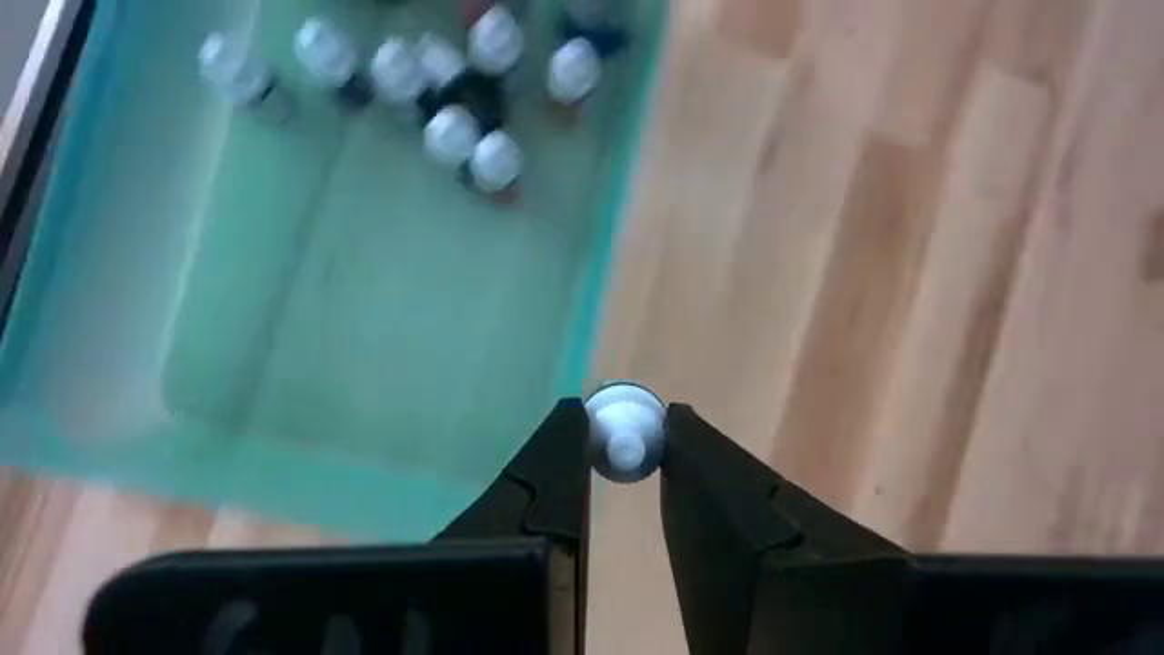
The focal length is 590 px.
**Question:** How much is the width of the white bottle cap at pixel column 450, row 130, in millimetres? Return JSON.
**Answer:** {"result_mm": 22}

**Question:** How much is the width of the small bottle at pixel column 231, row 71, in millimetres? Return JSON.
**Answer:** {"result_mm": 20}

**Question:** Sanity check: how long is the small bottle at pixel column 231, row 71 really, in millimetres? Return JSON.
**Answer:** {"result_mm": 46}

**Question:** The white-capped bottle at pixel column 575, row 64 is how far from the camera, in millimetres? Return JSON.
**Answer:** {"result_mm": 222}

